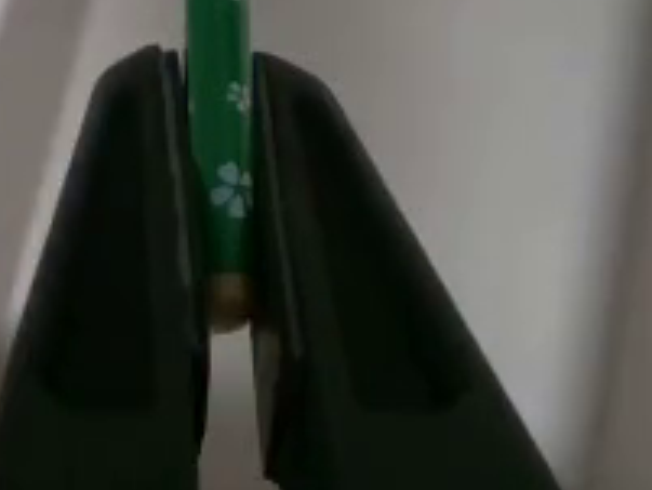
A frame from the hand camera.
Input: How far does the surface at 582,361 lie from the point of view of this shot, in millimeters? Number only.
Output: 587
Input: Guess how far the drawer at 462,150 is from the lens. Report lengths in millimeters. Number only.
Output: 607
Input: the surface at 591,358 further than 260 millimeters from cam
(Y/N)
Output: Y
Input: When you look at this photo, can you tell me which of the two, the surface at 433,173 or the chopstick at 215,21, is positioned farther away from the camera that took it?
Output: surface at 433,173
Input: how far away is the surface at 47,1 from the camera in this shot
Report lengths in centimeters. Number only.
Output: 53.5
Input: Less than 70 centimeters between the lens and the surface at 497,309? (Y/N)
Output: Y
